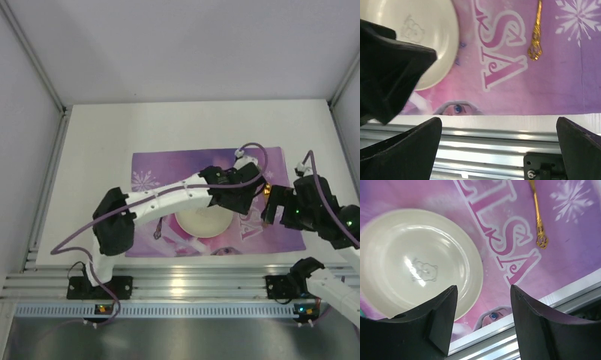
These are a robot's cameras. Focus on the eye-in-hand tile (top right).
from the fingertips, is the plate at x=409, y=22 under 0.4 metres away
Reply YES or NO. YES
